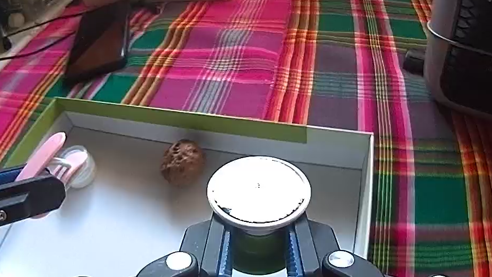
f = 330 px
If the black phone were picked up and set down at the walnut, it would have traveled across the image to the right.
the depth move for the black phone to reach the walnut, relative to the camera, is closer
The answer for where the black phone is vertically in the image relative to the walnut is up.
